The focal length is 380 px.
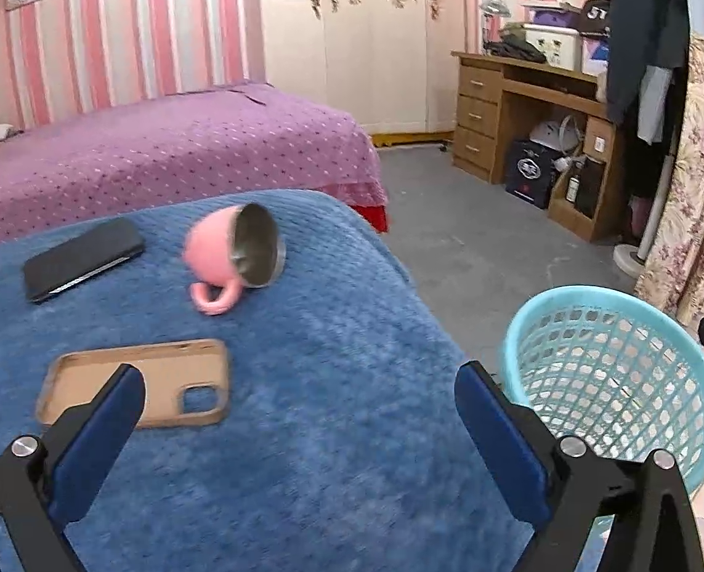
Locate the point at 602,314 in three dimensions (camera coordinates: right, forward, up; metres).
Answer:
(0.279, 0.355, -0.036)

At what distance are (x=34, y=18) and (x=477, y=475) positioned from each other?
10.956ft

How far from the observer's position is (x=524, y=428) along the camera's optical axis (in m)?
0.080

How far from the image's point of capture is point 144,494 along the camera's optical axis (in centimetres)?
17.4

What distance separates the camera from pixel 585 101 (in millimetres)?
1290

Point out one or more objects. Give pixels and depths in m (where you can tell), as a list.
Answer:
- black phone (82, 258): 0.347 m
- blue blanket (298, 486): 0.193 m
- purple bed (113, 159): 0.854 m
- tan phone case (150, 381)
- wooden desk (532, 110): 1.818 m
- tipped pink cup (236, 258)

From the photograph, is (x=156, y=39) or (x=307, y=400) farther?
(x=156, y=39)

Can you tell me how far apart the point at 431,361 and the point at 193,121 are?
1144mm

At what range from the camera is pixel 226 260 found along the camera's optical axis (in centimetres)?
30.0

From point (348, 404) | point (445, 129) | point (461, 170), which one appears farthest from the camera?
point (445, 129)

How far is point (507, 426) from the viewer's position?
0.084m

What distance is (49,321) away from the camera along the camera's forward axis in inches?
11.15

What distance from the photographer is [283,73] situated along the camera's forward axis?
2.080 meters

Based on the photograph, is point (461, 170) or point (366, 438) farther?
point (461, 170)

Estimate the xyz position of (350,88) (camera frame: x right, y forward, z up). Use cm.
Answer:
(2.4, 231.4, 131.1)

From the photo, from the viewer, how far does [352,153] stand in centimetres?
106.3

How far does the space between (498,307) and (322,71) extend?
1878mm

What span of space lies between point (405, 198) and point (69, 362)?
68.65 inches
